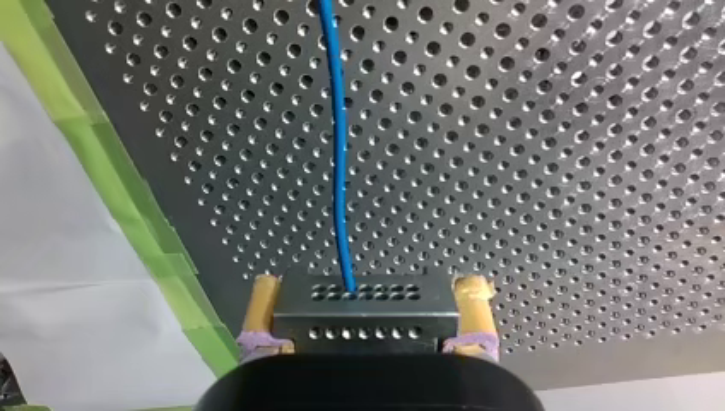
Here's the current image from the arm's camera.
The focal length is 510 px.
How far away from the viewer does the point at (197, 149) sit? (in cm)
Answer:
36.0 cm
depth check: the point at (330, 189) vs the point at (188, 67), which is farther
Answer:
the point at (330, 189)
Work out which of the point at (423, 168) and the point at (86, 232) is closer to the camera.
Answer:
the point at (423, 168)
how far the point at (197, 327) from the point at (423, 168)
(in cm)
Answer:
27.0 cm
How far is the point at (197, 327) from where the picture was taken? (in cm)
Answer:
48.3 cm
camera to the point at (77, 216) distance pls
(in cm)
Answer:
41.1 cm
